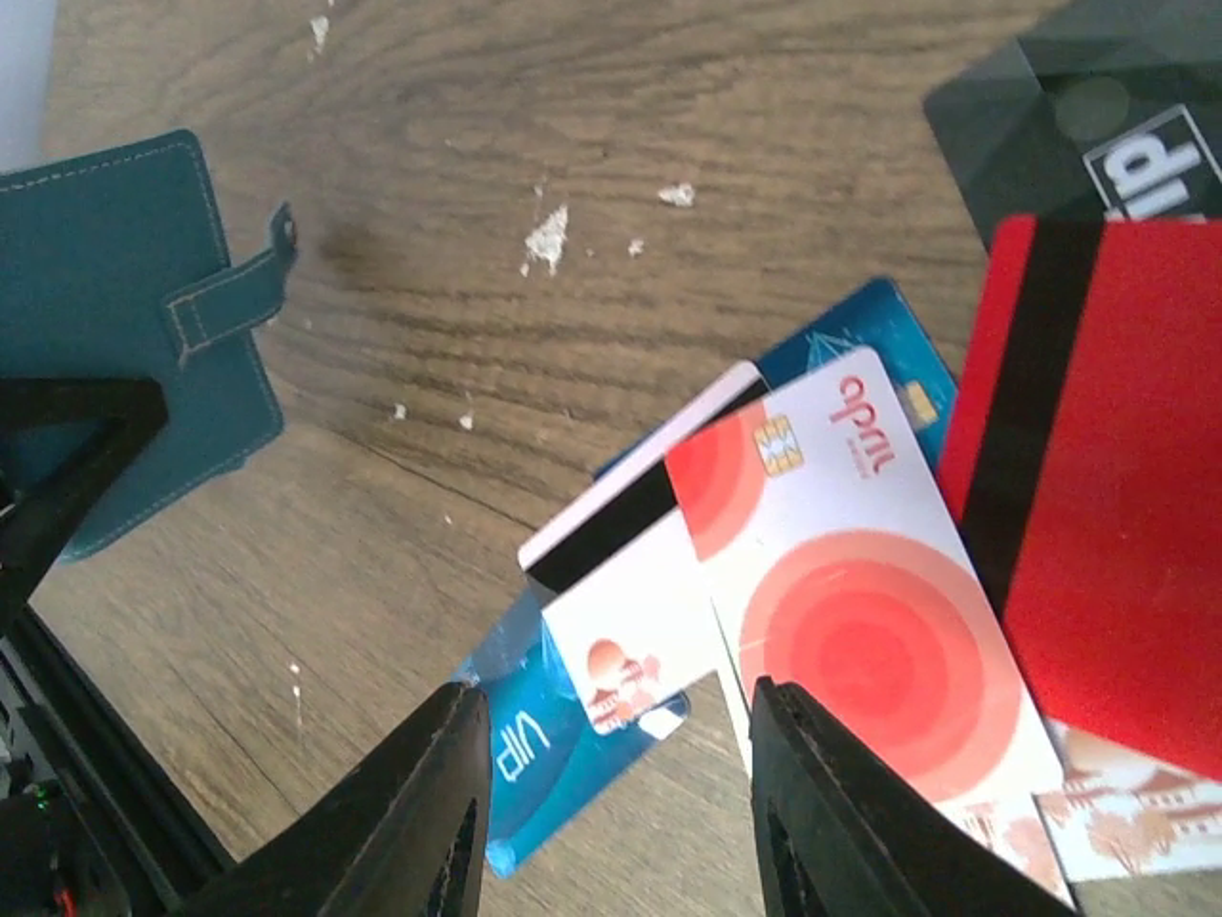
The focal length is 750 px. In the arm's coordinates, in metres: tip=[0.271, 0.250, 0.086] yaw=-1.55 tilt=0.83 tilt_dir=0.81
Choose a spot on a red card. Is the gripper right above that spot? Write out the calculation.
Red card: at (1079, 476)
Spot straight below the gripper: (832, 658)
Offset right in the picture ≈ 0.046 m
Offset up in the picture ≈ 0.034 m
Picture right, in the arm's axes = (cos(yaw), sin(yaw)) = (cos(-1.55), sin(-1.55)) = (0.021, -1.000)
Picture up, in the arm's axes = (-sin(yaw), cos(yaw)) = (1.000, 0.021)
Move = offset right * picture right + offset up * picture up = 0.046 * (0.021, -1.000) + 0.034 * (1.000, 0.021) = (0.035, -0.045) m
New position = tip + move = (0.271, 0.250) + (0.035, -0.045) = (0.306, 0.205) m
Length of the move = sqrt(0.035^2 + (-0.045)^2) = 0.057 m
Lined up (within 0.02 m)? 0.057 >= 0.02, so no
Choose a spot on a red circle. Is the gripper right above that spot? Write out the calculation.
Red circle: at (867, 619)
Spot straight below the gripper: (832, 658)
Offset right in the picture ≈ 0.008 m
Offset up in the picture ≈ 0.008 m
Picture right, in the arm's axes = (cos(yaw), sin(yaw)) = (cos(-1.55), sin(-1.55)) = (0.021, -1.000)
Picture up, in the arm's axes = (-sin(yaw), cos(yaw)) = (1.000, 0.021)
Move = offset right * picture right + offset up * picture up = 0.008 * (0.021, -1.000) + 0.008 * (1.000, 0.021) = (0.008, -0.008) m
New position = tip + move = (0.271, 0.250) + (0.008, -0.008) = (0.279, 0.242) m
Length of the move = sqrt(0.008^2 + (-0.008)^2) = 0.011 m
Lined up (within 0.02 m)? 0.011 < 0.02, so yes
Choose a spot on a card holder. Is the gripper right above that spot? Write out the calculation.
Card holder: at (121, 281)
Spot straight below the gripper: (832, 658)
Offset right in the picture ≈ -0.165 m
Offset up in the picture ≈ 0.093 m
Picture right, in the arm's axes = (cos(yaw), sin(yaw)) = (cos(-1.55), sin(-1.55)) = (0.021, -1.000)
Picture up, in the arm's axes = (-sin(yaw), cos(yaw)) = (1.000, 0.021)
Move = offset right * picture right + offset up * picture up = -0.165 * (0.021, -1.000) + 0.093 * (1.000, 0.021) = (0.090, 0.167) m
New position = tip + move = (0.271, 0.250) + (0.090, 0.167) = (0.361, 0.417) m
Length of the move = sqrt(0.090^2 + 0.167^2) = 0.190 m
Lined up (within 0.02 m)? 0.190 >= 0.02, so no
